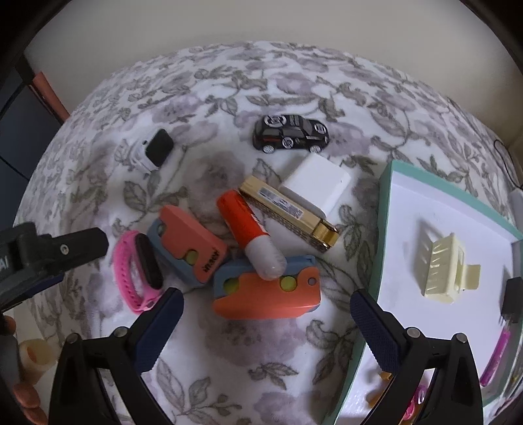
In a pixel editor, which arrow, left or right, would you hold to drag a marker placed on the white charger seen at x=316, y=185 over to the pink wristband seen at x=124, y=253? left
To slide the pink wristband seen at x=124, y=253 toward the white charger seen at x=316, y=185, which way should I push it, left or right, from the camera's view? right
